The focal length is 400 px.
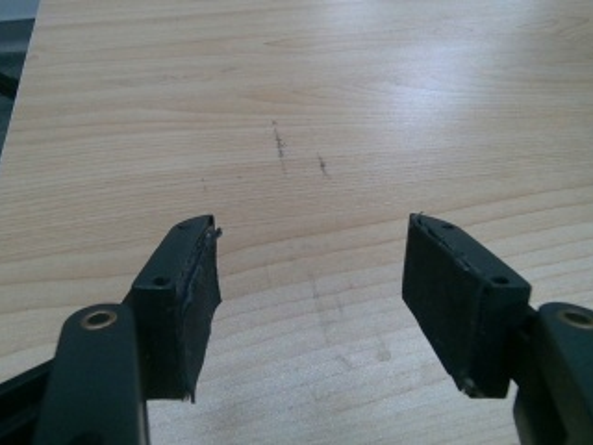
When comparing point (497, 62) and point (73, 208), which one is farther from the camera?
point (497, 62)

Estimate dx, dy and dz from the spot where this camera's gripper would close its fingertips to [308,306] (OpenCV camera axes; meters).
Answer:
(0.003, 0.028, 0.058)

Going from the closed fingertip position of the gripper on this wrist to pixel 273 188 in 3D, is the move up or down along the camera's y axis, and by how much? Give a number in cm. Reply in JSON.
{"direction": "up", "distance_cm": 2.5}

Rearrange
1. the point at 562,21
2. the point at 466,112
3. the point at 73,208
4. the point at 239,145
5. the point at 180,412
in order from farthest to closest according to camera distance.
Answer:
the point at 562,21
the point at 466,112
the point at 239,145
the point at 73,208
the point at 180,412

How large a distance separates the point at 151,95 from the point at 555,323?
0.776 ft

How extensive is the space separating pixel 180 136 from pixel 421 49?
181mm

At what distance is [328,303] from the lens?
174 millimetres

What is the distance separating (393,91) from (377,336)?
6.33 inches

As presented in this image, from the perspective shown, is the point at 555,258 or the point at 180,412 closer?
the point at 180,412

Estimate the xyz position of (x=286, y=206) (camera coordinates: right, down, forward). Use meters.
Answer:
(-0.006, -0.008, 0.201)

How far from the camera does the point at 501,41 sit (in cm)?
30.0

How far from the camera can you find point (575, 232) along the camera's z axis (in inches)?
8.09

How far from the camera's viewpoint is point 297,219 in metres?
0.197

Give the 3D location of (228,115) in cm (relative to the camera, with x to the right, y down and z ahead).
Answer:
(-4.0, -6.3, 23.5)

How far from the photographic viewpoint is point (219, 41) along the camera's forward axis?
27.7 cm

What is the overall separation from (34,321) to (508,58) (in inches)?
12.82

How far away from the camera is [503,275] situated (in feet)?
0.249

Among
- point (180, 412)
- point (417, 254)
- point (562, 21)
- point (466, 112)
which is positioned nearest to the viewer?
point (417, 254)

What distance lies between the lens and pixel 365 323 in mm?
170

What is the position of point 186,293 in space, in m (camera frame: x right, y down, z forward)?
(-0.021, 0.014, 0.075)

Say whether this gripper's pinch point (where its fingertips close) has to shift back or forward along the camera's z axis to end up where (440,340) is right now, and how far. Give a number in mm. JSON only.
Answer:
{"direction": "back", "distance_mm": 23}

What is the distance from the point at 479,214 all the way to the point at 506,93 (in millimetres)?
106

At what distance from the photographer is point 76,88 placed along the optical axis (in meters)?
0.240

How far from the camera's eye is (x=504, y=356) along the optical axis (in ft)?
0.256

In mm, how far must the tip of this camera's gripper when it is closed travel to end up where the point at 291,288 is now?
66
